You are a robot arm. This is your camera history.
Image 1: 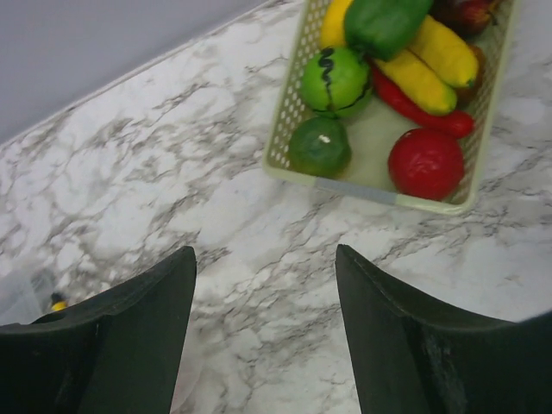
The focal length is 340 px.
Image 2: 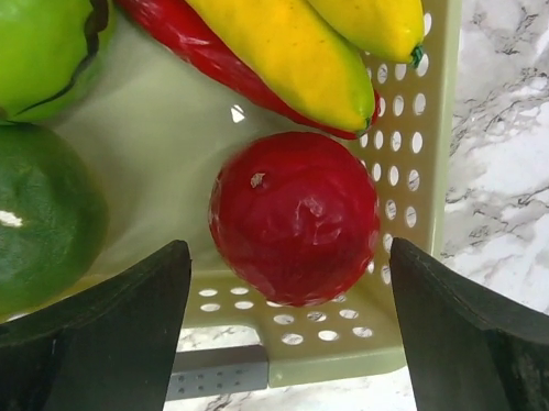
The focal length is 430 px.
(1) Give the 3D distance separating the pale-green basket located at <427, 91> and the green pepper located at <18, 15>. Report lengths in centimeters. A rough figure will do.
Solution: about 13cm
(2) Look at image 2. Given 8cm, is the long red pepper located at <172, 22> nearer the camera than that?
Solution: no
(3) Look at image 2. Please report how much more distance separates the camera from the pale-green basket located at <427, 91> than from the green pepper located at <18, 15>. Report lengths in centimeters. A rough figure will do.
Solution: about 3cm
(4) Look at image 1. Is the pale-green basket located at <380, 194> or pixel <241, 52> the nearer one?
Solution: the pale-green basket located at <380, 194>
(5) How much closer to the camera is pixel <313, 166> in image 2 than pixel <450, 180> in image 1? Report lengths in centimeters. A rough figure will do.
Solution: 16cm
